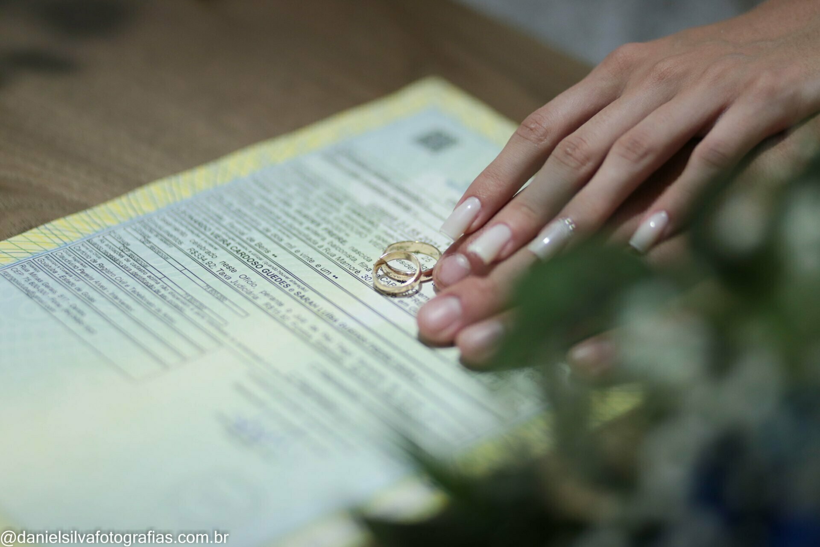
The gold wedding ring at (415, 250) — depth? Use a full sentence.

The gold wedding ring at (415, 250) lies at roughly 0.382 metres from the camera.

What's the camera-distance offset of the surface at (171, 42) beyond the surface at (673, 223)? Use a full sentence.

Relative to the camera, the surface at (171, 42) is deeper than the surface at (673, 223) by 0.146 metres.

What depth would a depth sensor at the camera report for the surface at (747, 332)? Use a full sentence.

Along the camera's viewing axis, the surface at (747, 332) is 0.231 metres out.

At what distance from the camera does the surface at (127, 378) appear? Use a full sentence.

The scene depth at the surface at (127, 378) is 0.323 metres.

